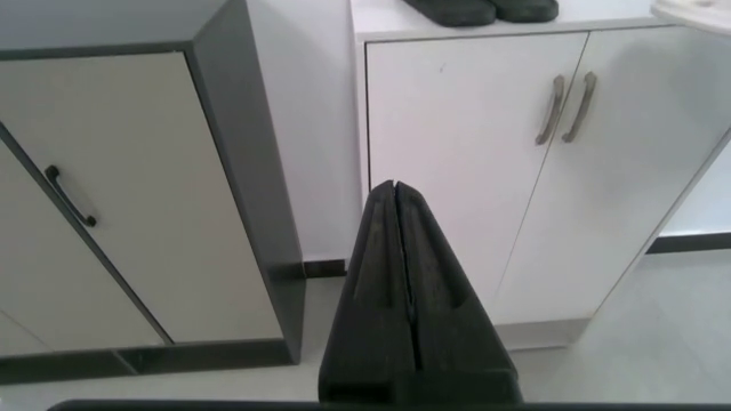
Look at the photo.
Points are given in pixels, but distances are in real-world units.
Prompt: Checking: how far is point 513,191 from point 32,249?
Response: roughly 64.7cm

Prompt: Need depth of point 513,191 from the camera.
Response: roughly 46.8cm

Prompt: how far between point 200,283 and point 314,187
Response: roughly 29.2cm

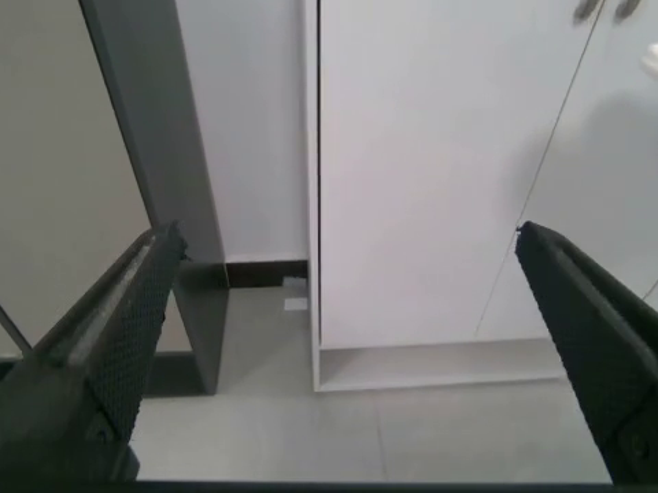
Prompt: Checking: how far is point 276,367 from point 167,69?
Response: roughly 54.0cm

Prompt: Need depth of point 398,310 from the camera.
Response: roughly 65.4cm

Prompt: how far between point 568,65 and point 13,48
Response: roughly 51.2cm

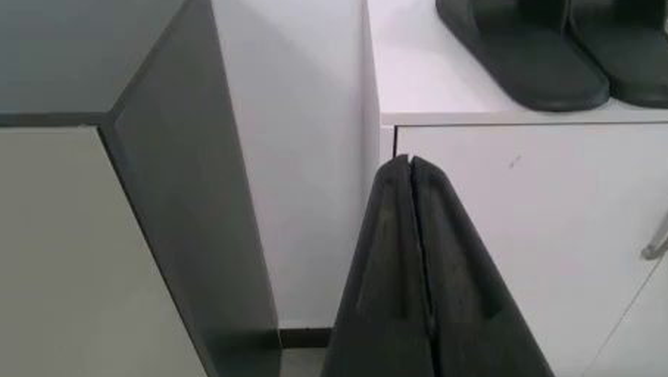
Prompt: Checking: how far is point 321,237 from point 474,9?
Response: roughly 43.8cm

Prompt: Need depth of point 470,96 from the camera.
Response: roughly 26.5cm

Prompt: how far between point 536,36 and point 62,87
Response: roughly 28.6cm

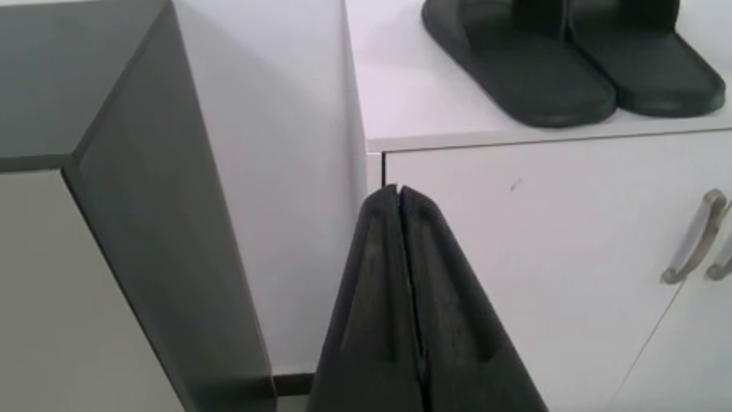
Prompt: Checking: how far is point 543,121 from point 177,236?
Response: roughly 29.8cm

Prompt: Need depth of point 543,121 from the camera.
Response: roughly 25.3cm

Prompt: how far between point 123,85 and point 136,166
Response: roughly 5.2cm

